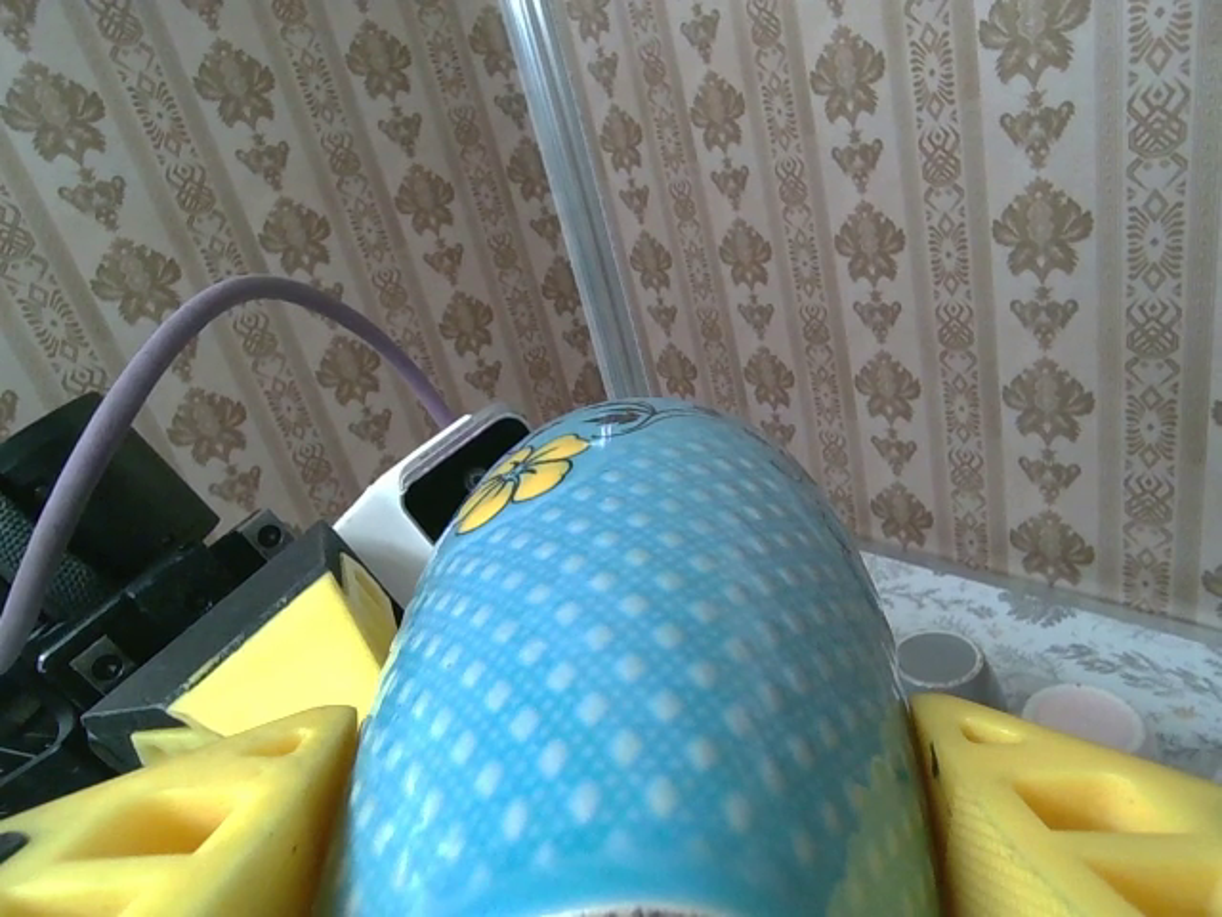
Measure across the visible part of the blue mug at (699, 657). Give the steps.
Physical span ≈ 5.8 cm
Edges: (392, 657), (892, 657)
Apparent span = 892 − 392 = 500 px
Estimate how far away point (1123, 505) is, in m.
0.574
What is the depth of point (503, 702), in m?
0.068
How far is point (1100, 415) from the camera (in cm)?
55.9
